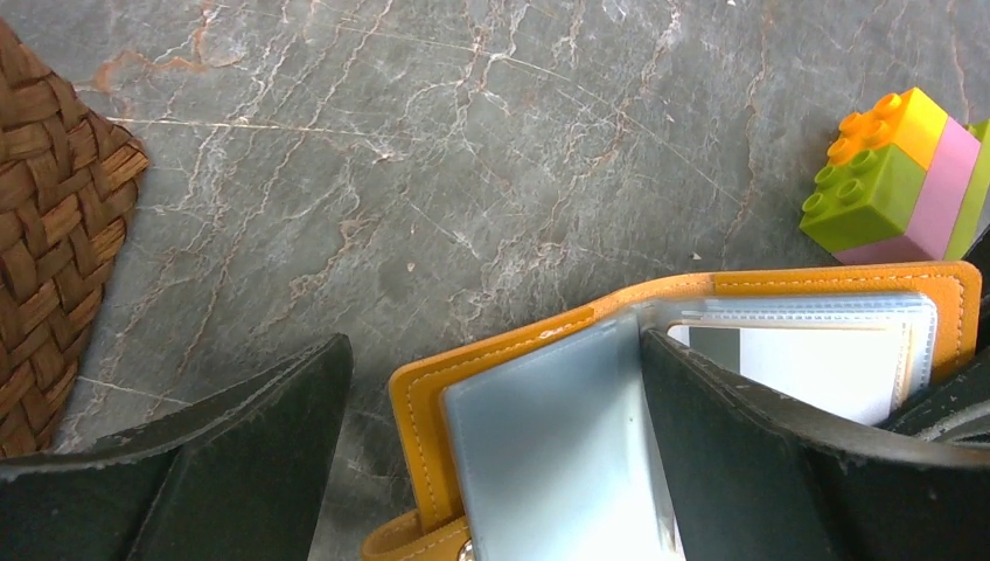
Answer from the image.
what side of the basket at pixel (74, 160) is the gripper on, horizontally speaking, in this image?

right

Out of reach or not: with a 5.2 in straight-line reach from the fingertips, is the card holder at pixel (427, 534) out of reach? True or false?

False

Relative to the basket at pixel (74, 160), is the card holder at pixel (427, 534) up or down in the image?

down

